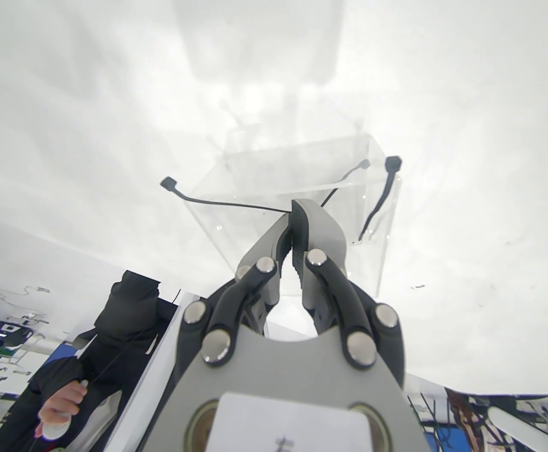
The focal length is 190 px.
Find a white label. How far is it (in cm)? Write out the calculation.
Position in the image: (291, 432)
Endpoints: (213, 422), (368, 422)
Apparent span = 368 − 213 = 155 px
Actual span ≈ 3.7 cm
Distance from the camera = focal length × actual span / apparent span = 190 × 3.7 / 155 = 4.5 cm
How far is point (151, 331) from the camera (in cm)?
82.9
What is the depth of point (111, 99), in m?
0.103
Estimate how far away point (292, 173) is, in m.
0.121
